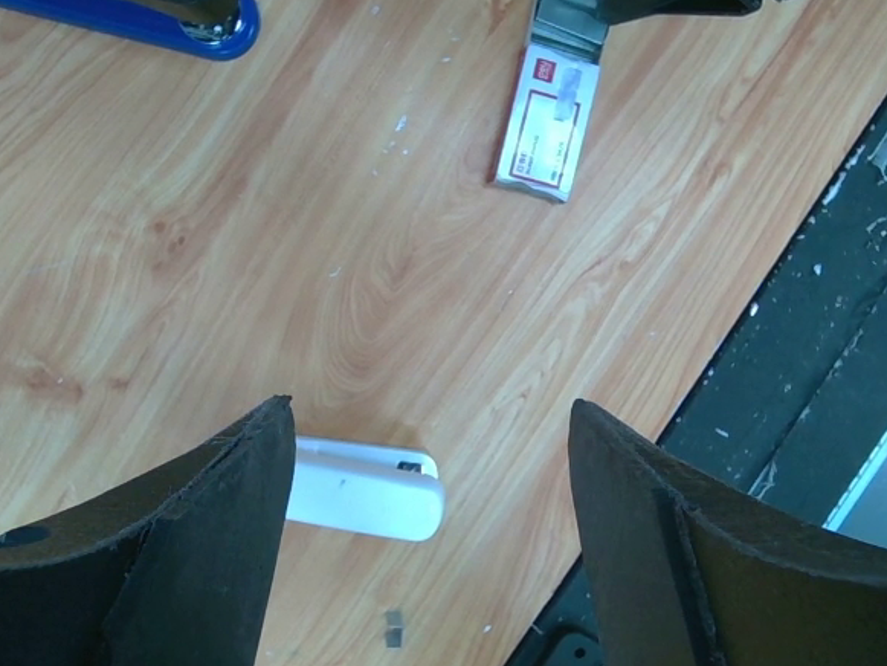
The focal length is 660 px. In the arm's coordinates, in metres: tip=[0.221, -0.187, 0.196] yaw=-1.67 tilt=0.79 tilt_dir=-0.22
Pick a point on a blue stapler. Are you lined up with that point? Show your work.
Blue stapler: pixel (179, 6)
Going straight down, the gripper lands at: (384, 329)
Offset right in the picture ≈ -0.083 m
Offset up in the picture ≈ 0.131 m
Picture right, in the arm's axes = (cos(yaw), sin(yaw)) = (cos(-1.67), sin(-1.67)) = (-0.099, -0.995)
Picture up, in the arm's axes = (-sin(yaw), cos(yaw)) = (0.995, -0.099)
Move = offset right * picture right + offset up * picture up = -0.083 * (-0.099, -0.995) + 0.131 * (0.995, -0.099) = (0.139, 0.070) m
New position = tip + move = (0.221, -0.187) + (0.139, 0.070) = (0.360, -0.117) m
Distance to move = sqrt(0.139^2 + 0.070^2) = 0.156 m
Lined up (within 0.02 m)? 0.156 >= 0.02, so no
